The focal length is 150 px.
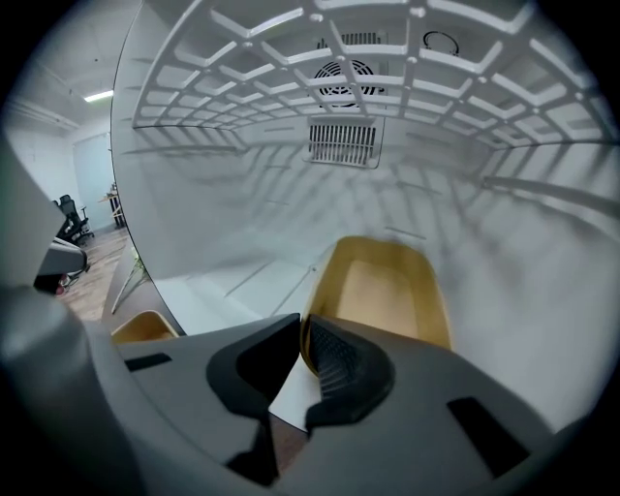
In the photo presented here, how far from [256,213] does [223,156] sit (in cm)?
12.1

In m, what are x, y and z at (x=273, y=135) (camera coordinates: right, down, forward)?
(-0.057, -0.175, 0.199)

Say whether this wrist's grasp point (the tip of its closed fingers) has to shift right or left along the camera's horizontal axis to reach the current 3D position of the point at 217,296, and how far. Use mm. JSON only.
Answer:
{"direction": "left", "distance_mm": 105}

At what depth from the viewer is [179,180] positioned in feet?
0.505

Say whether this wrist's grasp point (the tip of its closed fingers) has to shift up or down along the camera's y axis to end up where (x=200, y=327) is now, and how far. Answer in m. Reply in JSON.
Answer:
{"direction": "down", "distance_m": 0.034}

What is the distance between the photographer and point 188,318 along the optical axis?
12.6 cm

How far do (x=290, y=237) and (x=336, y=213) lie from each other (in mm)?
98

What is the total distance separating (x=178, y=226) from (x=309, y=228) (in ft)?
0.667

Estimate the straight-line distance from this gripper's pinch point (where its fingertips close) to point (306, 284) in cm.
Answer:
8.2

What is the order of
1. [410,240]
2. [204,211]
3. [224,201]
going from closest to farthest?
[410,240]
[204,211]
[224,201]

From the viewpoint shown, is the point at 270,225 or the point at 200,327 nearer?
the point at 200,327

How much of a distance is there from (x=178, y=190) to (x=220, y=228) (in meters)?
0.098

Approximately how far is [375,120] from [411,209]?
0.120m

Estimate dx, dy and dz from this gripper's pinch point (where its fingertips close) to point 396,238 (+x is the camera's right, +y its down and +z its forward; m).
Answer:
(0.126, -0.061, 0.074)

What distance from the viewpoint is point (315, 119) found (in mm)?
166

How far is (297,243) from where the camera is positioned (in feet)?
0.857

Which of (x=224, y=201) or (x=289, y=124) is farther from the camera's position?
(x=224, y=201)

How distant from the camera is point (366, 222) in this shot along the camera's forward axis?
19.5 cm

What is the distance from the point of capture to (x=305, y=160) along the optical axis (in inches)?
7.79

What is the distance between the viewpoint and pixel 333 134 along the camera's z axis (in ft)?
0.546

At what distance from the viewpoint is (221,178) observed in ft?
0.701

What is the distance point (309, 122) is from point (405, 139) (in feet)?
0.422

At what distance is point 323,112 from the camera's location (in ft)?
0.514

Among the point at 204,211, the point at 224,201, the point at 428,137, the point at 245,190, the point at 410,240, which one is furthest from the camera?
the point at 245,190

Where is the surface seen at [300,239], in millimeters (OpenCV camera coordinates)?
(-14, -8, 256)

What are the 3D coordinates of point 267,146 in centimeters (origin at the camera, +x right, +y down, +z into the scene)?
(-6.8, -16.2, 21.2)
